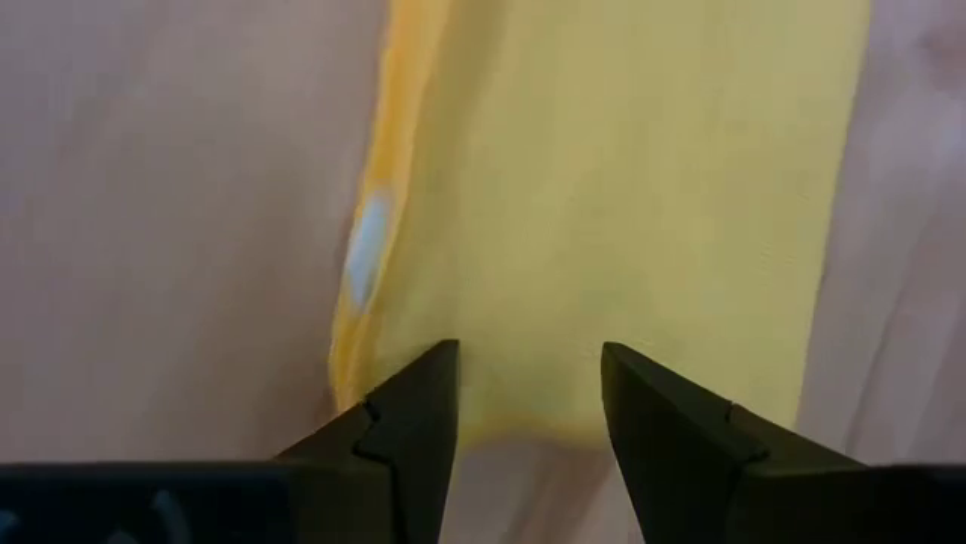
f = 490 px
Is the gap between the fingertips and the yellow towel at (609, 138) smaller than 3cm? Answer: nope
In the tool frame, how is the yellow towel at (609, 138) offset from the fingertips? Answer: 2.1cm to the right / 4.6cm up / 3.4cm forward
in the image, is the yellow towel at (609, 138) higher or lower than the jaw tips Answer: higher
